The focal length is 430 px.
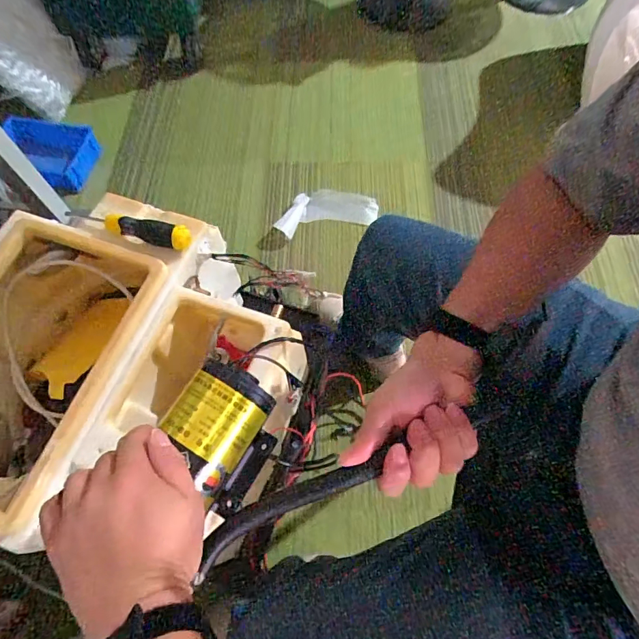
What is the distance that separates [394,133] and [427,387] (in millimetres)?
1608

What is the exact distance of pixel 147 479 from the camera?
29.3 centimetres

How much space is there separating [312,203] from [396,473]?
1.031 metres

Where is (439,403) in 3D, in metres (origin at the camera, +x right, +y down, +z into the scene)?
(0.100, 0.070, 0.356)

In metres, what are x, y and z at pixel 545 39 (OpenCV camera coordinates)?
(0.972, -1.203, 1.842)

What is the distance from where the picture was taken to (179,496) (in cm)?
29.5

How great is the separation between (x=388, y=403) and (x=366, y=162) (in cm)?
148.8

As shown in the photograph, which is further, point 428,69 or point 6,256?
point 428,69

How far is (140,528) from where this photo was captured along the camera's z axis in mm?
277

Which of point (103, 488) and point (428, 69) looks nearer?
point (103, 488)

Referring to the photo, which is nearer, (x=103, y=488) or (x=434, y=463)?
(x=103, y=488)

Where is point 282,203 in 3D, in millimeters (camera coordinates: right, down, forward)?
(-127, -402, 1490)

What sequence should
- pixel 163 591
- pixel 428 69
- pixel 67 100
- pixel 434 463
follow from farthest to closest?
pixel 428 69
pixel 67 100
pixel 434 463
pixel 163 591

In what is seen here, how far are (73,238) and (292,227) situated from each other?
769 mm

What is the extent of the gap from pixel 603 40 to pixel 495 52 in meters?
0.626

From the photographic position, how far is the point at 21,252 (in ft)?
1.681

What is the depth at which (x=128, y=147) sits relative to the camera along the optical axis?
1.728 m

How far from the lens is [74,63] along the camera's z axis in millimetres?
1394

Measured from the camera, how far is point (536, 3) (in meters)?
1.771

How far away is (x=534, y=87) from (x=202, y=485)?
1.592 m

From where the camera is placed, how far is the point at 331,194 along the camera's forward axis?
126.0 centimetres

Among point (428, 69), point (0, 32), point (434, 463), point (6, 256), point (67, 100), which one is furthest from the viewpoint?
point (428, 69)

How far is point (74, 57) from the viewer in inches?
54.06
